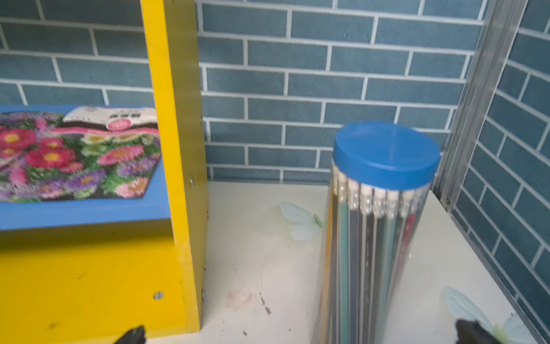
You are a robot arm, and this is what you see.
Give me the depth of point (x=55, y=263). Give it in centimeters.
36.9
For this image, is the camera closer to the blue lid @ (x=387, y=154) or not, when compared with point (x=175, y=0)?
yep
Is the camera more than 98 centimetres away from point (x=526, y=227)?
nope
